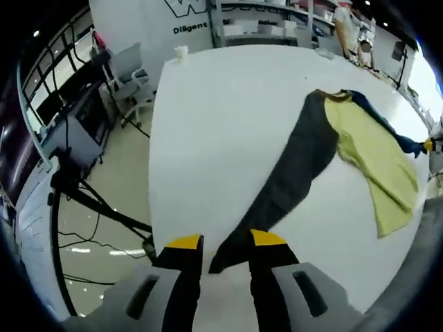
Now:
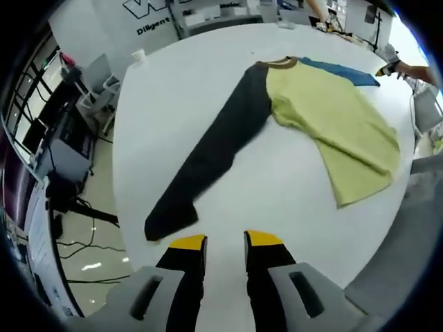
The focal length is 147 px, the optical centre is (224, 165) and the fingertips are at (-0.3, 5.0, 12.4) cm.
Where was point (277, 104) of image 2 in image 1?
[342, 139]
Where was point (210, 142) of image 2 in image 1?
[287, 166]
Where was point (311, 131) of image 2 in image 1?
[365, 169]
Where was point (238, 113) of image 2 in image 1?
[308, 139]
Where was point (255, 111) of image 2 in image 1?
[322, 141]
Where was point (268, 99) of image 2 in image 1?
[334, 133]
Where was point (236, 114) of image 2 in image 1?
[307, 140]
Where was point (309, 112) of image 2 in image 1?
[363, 151]
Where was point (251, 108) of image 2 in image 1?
[318, 138]
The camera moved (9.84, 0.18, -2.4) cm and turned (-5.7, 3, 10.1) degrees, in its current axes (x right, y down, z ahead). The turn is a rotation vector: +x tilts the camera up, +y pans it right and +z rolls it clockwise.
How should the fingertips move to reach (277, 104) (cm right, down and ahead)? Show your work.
Same point in image 1: (342, 139)
Lens distortion: too large to triangulate
Estimated depth: about 22.9 cm
Right of the camera: about 9.2 cm
Down from the camera: about -10.5 cm
Offset = (right, down, depth) - fingertips = (9.2, -10.5, 22.9) - (-0.3, 5.0, 12.4) = (9.5, -15.5, 10.5) cm
Between the fingers? no
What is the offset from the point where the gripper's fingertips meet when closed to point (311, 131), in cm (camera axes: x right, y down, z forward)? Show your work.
Same point in image 1: (365, 169)
Lens distortion: too large to triangulate
Estimated depth: about 21.0 cm
Right of the camera: about 14.5 cm
Down from the camera: about -5.7 cm
Offset = (right, down, depth) - fingertips = (14.5, -5.7, 21.0) - (-0.3, 5.0, 12.4) = (14.8, -10.7, 8.6) cm
Between the fingers? no
